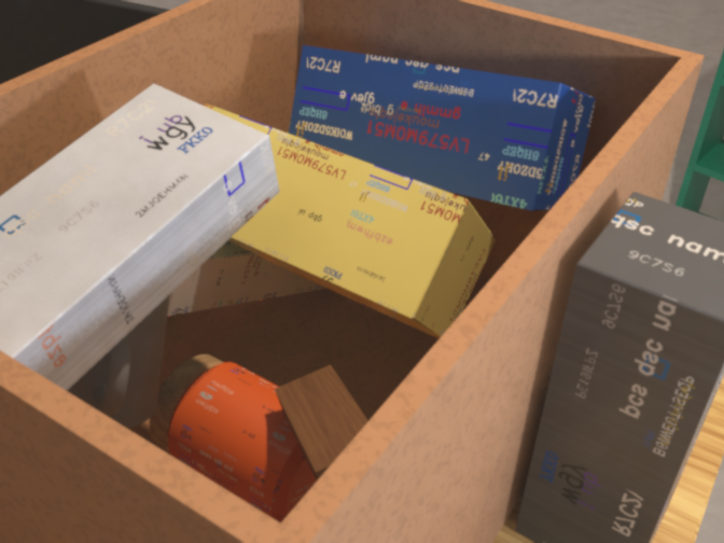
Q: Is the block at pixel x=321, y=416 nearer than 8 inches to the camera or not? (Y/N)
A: N
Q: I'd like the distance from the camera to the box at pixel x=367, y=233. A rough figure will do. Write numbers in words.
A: eighteen inches
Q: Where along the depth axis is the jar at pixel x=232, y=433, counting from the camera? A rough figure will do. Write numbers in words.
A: eighteen inches
